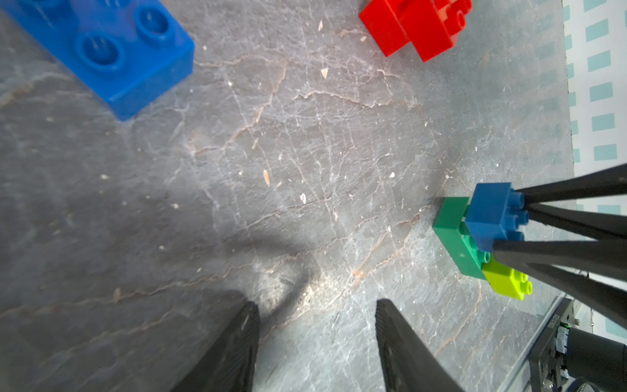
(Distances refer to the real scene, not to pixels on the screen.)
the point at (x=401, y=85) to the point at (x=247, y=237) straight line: 145 millimeters.
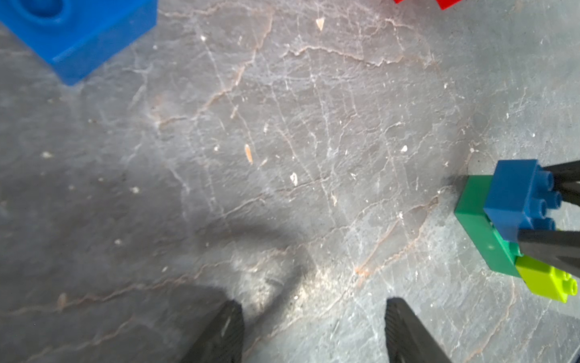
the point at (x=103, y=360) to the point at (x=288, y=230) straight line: 66 millimeters.
